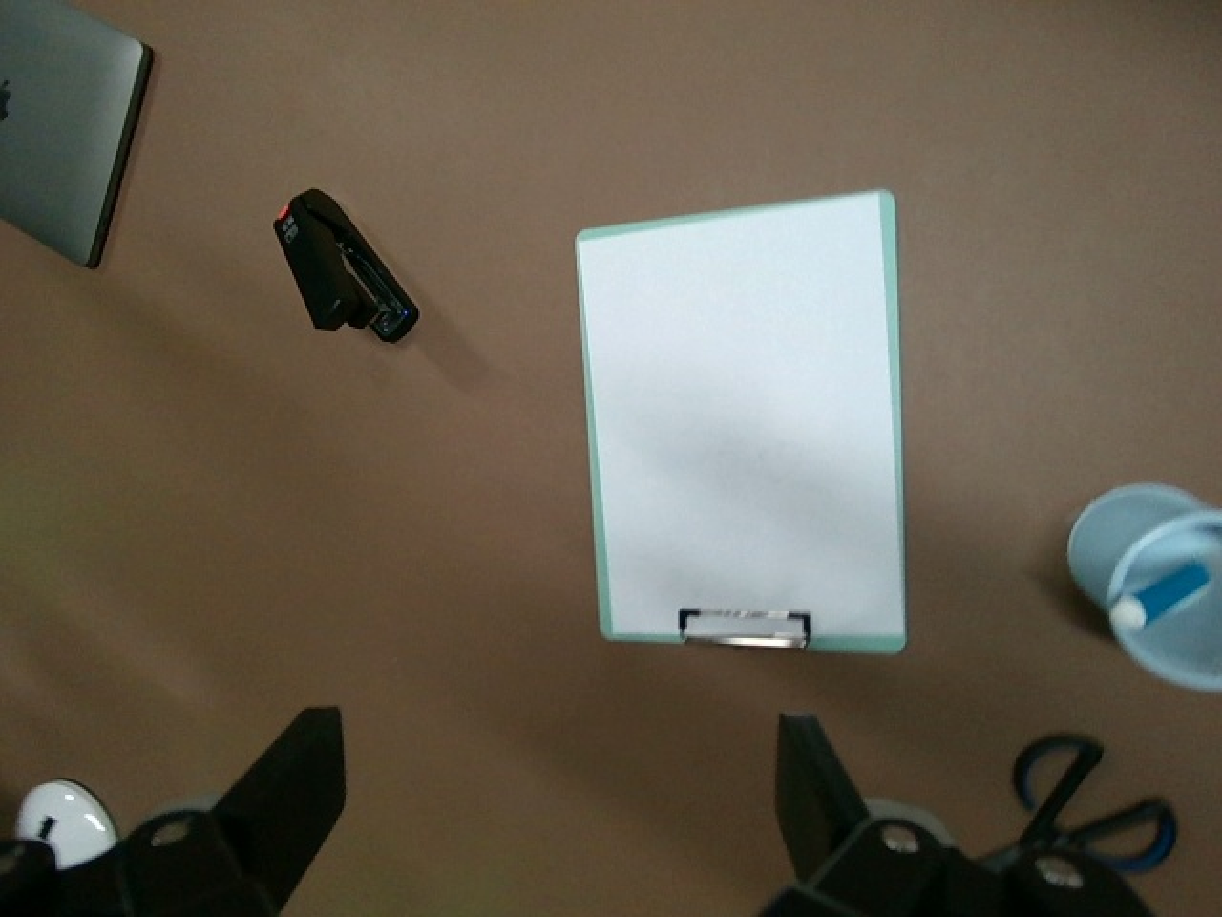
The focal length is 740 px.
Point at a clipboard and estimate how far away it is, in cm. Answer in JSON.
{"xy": [739, 329], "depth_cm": 51.7}
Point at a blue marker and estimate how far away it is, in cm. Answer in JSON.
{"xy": [1138, 610], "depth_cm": 35.7}
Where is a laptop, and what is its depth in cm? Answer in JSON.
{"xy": [73, 75], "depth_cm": 67.7}
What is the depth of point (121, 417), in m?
0.72
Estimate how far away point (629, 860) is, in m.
0.59
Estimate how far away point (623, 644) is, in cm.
57.2
